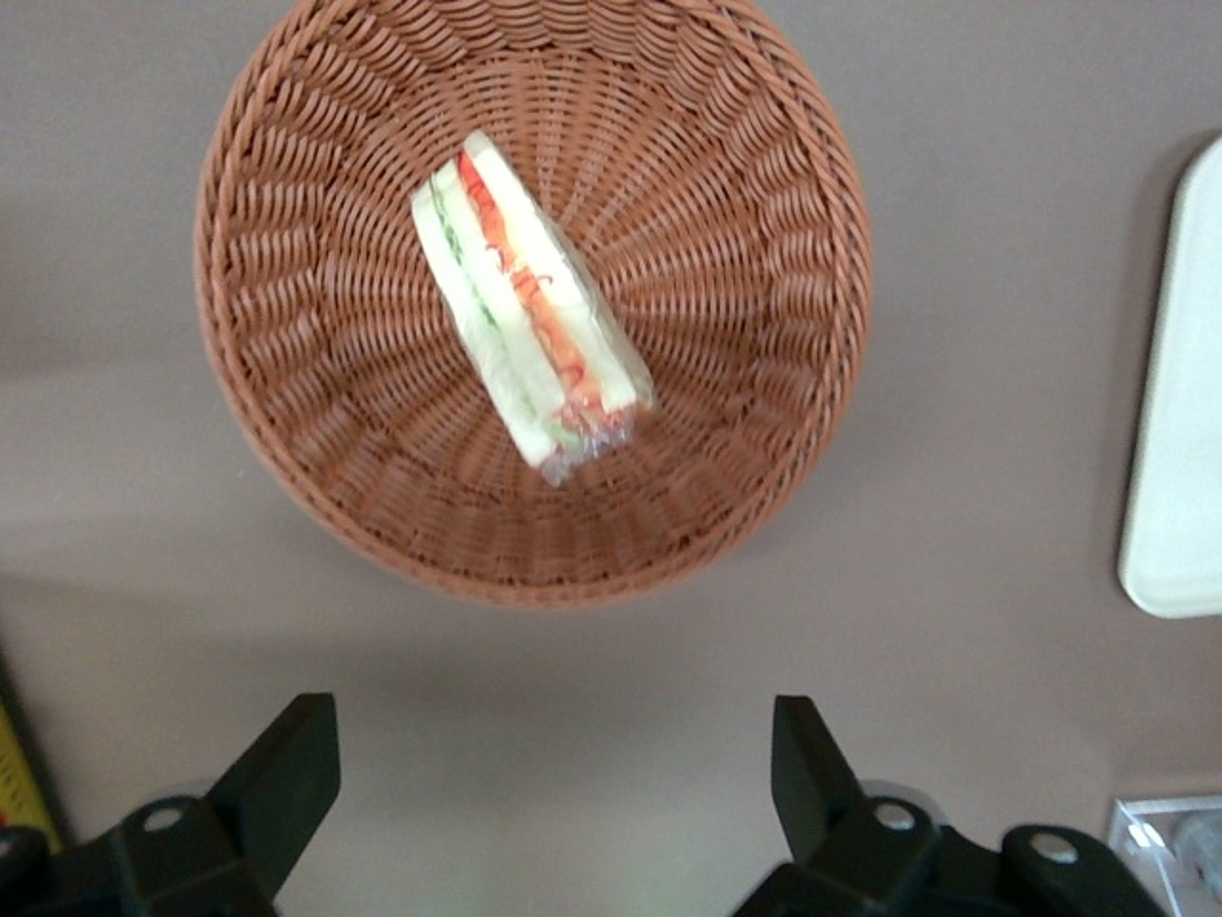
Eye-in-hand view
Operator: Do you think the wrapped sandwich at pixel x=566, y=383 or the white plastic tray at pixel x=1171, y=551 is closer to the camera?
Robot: the wrapped sandwich
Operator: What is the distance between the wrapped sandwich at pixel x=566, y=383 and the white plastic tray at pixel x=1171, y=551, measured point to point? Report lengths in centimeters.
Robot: 38.4 cm
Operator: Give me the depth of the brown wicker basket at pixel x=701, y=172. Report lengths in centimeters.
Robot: 34.1 cm
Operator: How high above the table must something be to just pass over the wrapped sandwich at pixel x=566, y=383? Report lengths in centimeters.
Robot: 13.1 cm
